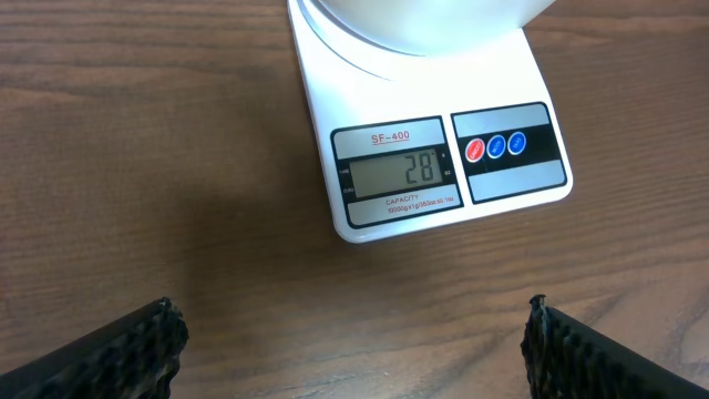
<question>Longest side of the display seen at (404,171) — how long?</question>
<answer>51 millimetres.</answer>
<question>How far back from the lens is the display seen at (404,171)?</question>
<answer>202 millimetres.</answer>
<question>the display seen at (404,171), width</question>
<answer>20 millimetres.</answer>
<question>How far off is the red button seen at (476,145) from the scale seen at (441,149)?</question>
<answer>23 millimetres.</answer>
